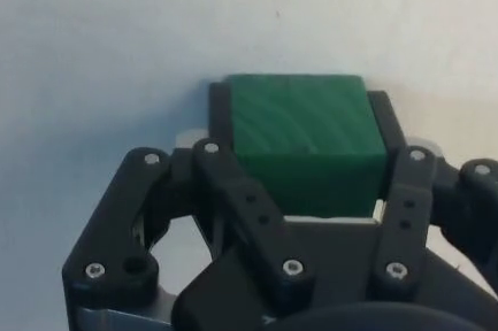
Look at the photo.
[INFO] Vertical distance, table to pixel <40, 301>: 0.000 m.
